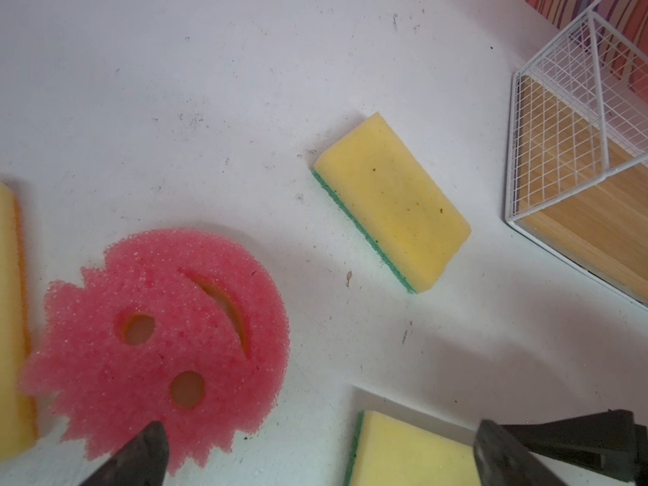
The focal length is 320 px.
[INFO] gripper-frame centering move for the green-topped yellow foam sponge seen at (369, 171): Right 3.6cm, up 3.9cm.
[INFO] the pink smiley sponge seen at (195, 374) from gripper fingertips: 7.2cm.
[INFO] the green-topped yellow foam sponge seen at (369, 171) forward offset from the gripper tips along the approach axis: 16.6cm.
